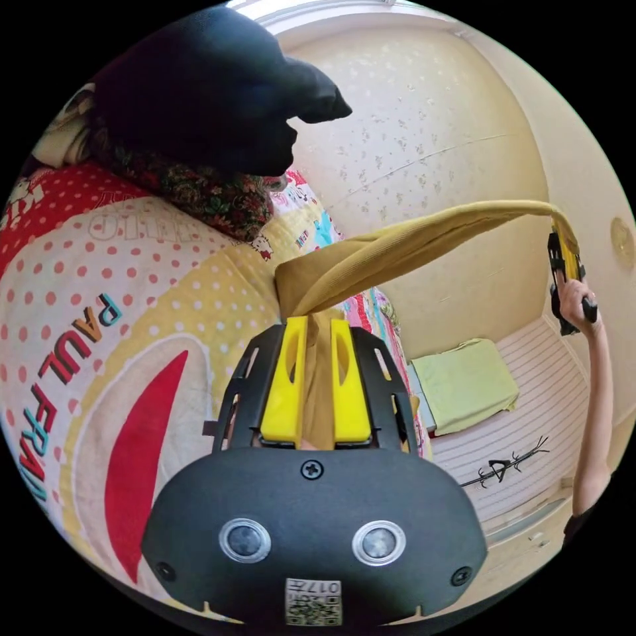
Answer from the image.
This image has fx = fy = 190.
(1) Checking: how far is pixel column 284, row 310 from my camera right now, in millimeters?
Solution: Depth: 299 millimeters.
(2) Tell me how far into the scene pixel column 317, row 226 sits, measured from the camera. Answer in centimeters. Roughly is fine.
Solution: Roughly 90 centimeters from the viewpoint.
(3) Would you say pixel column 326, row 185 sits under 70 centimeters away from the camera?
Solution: no
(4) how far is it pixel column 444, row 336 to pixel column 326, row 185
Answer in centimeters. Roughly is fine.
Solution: Estimated: 233 centimeters.
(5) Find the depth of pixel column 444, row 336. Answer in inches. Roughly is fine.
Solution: Around 89 inches.
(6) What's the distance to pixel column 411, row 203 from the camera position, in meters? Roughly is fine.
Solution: Around 1.31 meters.
